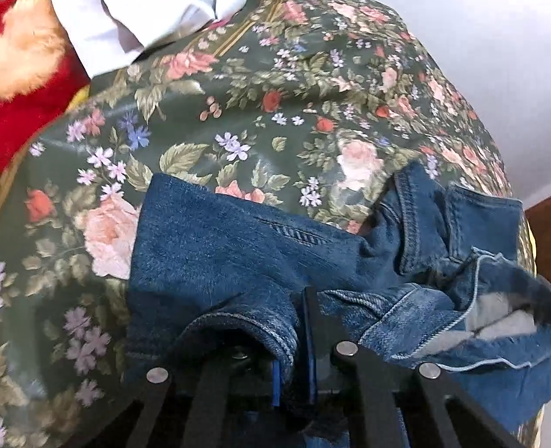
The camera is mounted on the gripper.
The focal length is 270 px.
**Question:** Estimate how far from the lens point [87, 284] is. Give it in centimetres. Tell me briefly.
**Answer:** The distance between the lens and point [87, 284] is 10 centimetres.

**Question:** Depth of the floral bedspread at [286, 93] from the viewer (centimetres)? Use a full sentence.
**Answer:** The camera sees the floral bedspread at [286, 93] at a depth of 22 centimetres.

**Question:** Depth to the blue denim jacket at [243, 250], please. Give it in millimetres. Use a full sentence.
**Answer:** From where the picture was taken, the blue denim jacket at [243, 250] is about 135 millimetres away.

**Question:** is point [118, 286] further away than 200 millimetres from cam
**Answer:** no

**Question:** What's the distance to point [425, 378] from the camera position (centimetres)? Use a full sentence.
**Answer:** Relative to the camera, point [425, 378] sits at a depth of 6 centimetres.

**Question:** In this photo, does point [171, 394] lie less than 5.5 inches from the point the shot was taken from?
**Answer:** yes

